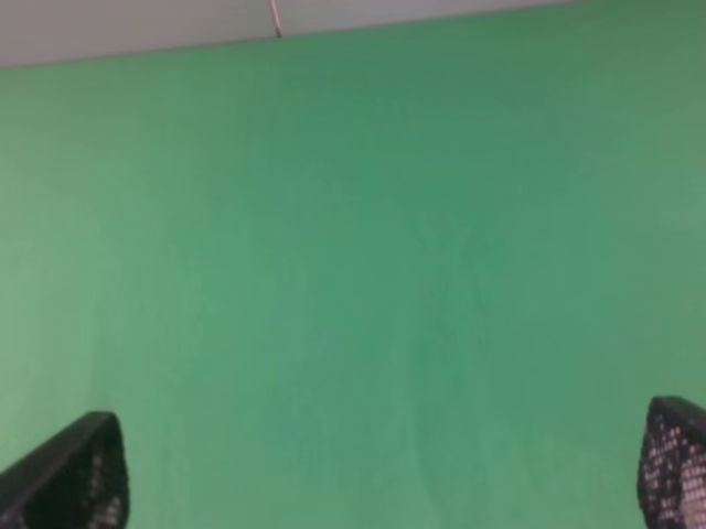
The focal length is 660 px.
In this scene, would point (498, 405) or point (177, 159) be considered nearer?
point (498, 405)

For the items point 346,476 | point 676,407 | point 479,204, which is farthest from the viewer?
point 479,204

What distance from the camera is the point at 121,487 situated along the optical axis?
0.119 metres

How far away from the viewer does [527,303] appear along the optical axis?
415mm

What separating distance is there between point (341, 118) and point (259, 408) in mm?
270

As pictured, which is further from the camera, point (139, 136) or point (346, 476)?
point (139, 136)

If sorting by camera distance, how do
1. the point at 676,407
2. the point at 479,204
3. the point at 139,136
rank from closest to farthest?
the point at 676,407, the point at 479,204, the point at 139,136

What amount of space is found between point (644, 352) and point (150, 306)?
31.6cm

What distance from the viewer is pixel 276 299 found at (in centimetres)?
44.8

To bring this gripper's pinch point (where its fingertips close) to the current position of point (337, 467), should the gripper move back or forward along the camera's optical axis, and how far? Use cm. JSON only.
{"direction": "forward", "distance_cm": 24.5}

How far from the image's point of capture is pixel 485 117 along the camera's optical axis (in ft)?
1.754

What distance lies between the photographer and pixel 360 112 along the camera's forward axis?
0.561 m

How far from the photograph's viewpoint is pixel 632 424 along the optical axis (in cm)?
35.6

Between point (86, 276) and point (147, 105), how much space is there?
7.73 inches

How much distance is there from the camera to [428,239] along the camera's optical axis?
0.461 m

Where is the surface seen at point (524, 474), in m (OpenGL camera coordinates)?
(0.090, -0.107, -0.348)

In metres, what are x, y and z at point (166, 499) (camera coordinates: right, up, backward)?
(-0.101, -0.127, -0.368)

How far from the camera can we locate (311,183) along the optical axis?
1.691ft

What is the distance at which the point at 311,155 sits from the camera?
536 millimetres

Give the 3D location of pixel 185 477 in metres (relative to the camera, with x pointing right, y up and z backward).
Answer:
(-0.092, -0.117, -0.375)

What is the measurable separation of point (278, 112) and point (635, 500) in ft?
1.328

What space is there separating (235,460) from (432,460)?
111mm

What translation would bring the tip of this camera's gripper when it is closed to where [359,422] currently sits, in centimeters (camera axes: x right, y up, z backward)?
(0.0, -5.7, -26.1)

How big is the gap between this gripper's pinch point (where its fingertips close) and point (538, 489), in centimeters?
25.4

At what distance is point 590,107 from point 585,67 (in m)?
0.053

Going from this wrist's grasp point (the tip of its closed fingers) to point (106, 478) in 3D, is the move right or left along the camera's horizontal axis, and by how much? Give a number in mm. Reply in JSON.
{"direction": "left", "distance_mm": 45}

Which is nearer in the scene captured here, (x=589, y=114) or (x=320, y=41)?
(x=589, y=114)
